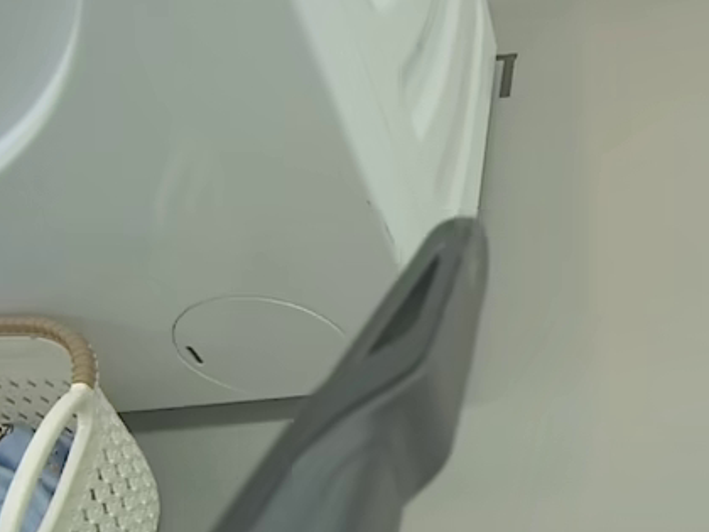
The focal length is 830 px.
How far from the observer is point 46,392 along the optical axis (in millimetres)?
596

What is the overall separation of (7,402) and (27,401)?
0.014 metres

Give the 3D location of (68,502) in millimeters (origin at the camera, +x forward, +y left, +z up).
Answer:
(499, 143, -122)

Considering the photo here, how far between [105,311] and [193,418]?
13.8 centimetres

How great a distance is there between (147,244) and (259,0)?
0.581 feet

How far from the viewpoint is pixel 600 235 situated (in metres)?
0.678

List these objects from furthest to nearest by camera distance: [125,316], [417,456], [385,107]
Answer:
1. [125,316]
2. [385,107]
3. [417,456]

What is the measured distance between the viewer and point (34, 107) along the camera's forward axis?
479mm

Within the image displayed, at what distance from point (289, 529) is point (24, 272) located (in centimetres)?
51.2

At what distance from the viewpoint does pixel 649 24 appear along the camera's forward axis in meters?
0.880

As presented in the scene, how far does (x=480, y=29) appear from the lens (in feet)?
2.787

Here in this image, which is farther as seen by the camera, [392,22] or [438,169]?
[438,169]

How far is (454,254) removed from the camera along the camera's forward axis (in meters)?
0.104

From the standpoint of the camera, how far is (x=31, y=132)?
1.564 feet

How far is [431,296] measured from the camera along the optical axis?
0.097 m

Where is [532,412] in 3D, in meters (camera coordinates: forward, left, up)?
(0.580, -0.122, -0.103)

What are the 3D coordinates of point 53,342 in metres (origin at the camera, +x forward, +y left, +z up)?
(0.564, 0.170, -0.043)

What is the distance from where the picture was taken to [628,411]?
0.553 meters

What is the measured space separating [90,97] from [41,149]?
0.048m

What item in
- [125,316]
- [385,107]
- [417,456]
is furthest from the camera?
[125,316]

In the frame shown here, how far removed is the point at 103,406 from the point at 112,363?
71 millimetres

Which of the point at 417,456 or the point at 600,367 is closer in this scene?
the point at 417,456
